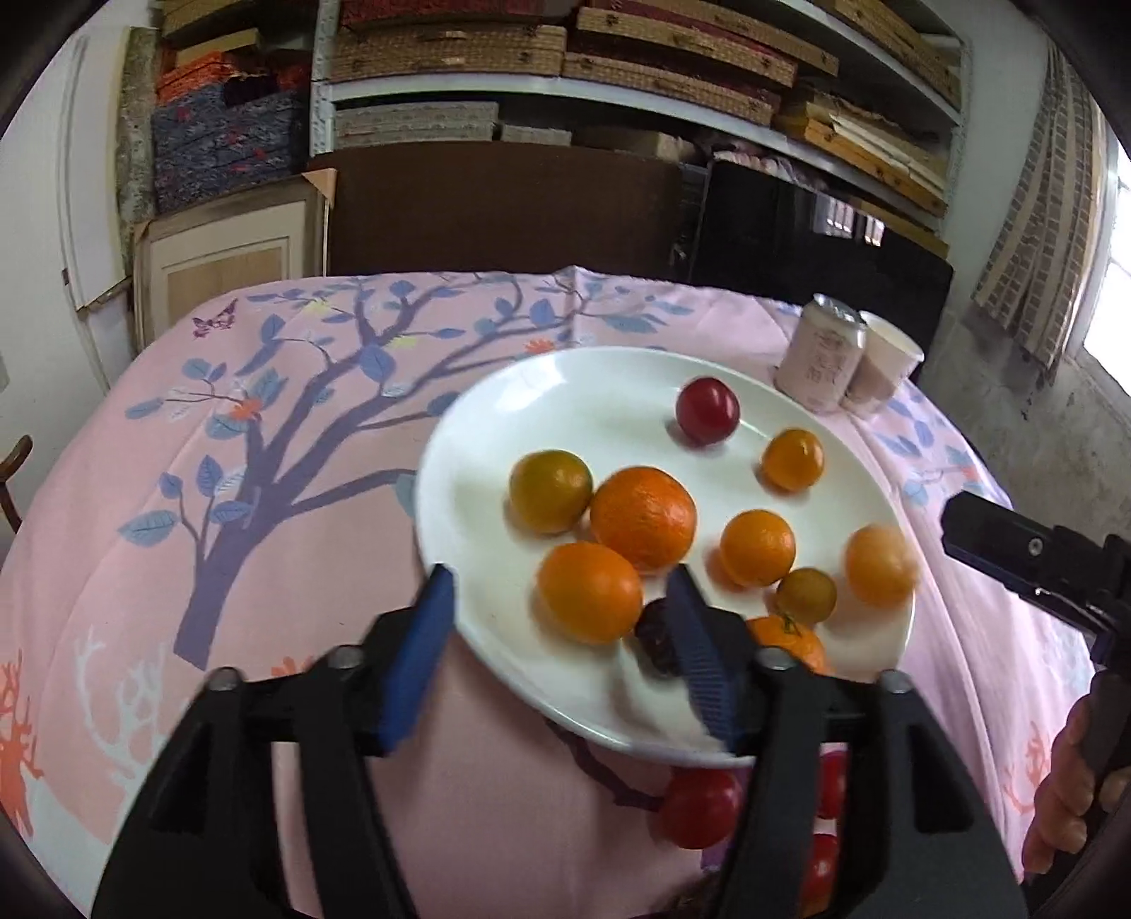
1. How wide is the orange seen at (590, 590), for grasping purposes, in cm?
3.9 cm
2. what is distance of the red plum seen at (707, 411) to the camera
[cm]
24.1 cm
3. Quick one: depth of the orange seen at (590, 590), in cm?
14.2 cm
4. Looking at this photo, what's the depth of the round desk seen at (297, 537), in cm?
18.0 cm
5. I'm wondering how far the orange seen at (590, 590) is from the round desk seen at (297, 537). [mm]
141 mm
